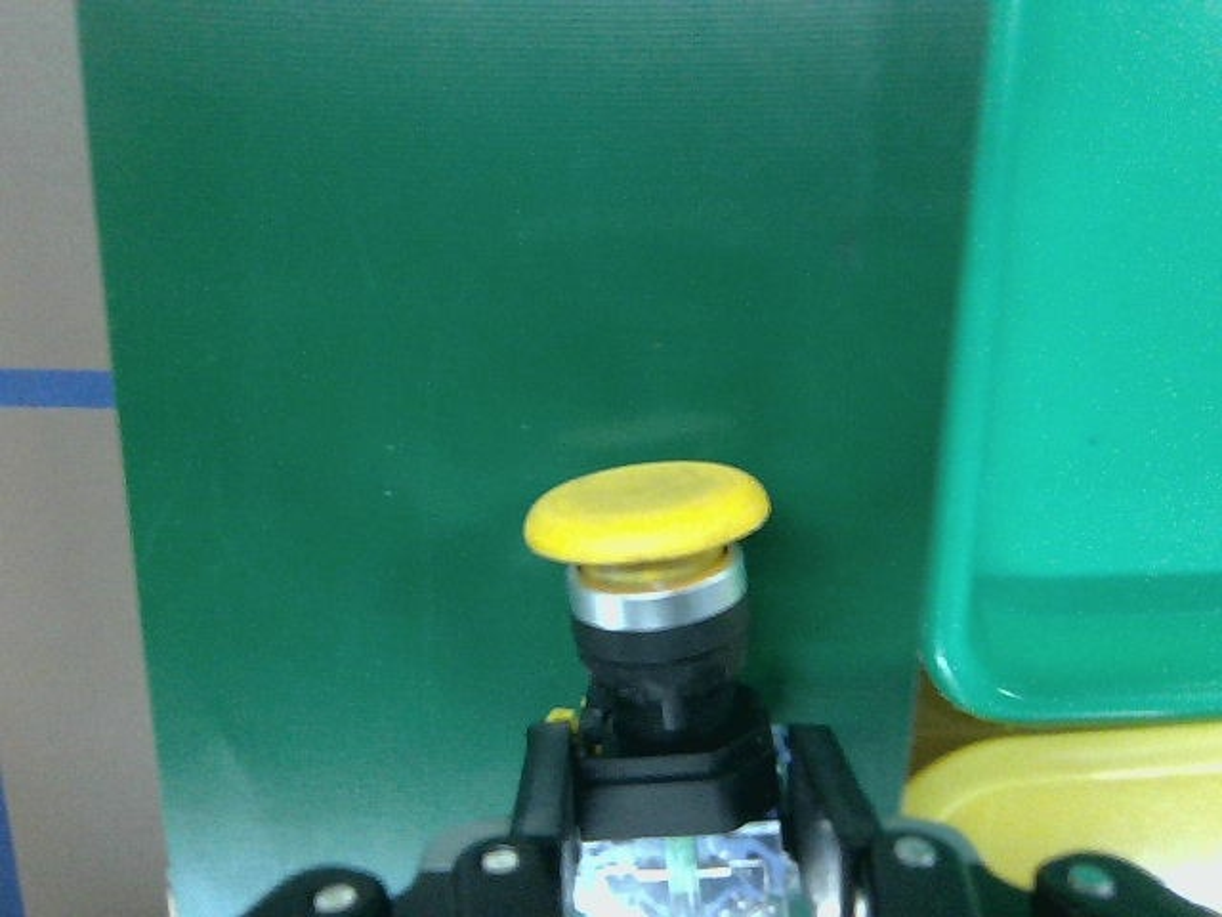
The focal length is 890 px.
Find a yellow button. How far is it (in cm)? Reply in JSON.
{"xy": [655, 511], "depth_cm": 14.0}
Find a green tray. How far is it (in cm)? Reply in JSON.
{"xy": [1075, 602], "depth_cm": 24.0}
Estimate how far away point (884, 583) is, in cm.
16.8
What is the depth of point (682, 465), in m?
0.160
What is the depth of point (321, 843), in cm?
18.2
